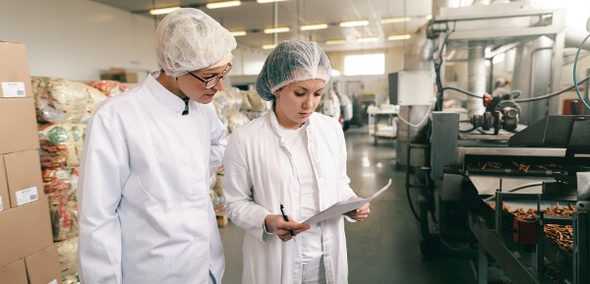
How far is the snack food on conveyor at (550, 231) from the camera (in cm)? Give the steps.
Opposite edges: (489, 205), (575, 209)
Real span ~ 32.4 cm
Apparent span = sqrt((575 - 489)**2 + (209 - 205)**2) = 86 px
Focal length ~ 340 px
Distance = focal length * real span / apparent span = 340 * 32.4 / 86 = 128.1 cm
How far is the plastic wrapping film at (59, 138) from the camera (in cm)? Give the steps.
Opposite edges: (38, 133), (85, 133)
Real span ~ 25.7 cm
Apparent span = 85 - 38 = 47 px
Distance = focal length * real span / apparent span = 340 * 25.7 / 47 = 185.9 cm
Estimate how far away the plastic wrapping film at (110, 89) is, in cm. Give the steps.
Opposite edges: (87, 84), (129, 87)
Real span ~ 28.1 cm
Apparent span = sqrt((129 - 87)**2 + (87 - 84)**2) = 42 px
Distance = focal length * real span / apparent span = 340 * 28.1 / 42 = 227.5 cm
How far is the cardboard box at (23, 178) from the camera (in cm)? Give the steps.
Opposite edges: (20, 151), (28, 203)
Real span ~ 25.3 cm
Apparent span = sqrt((28 - 20)**2 + (203 - 151)**2) = 53 px
Distance = focal length * real span / apparent span = 340 * 25.3 / 53 = 162.3 cm
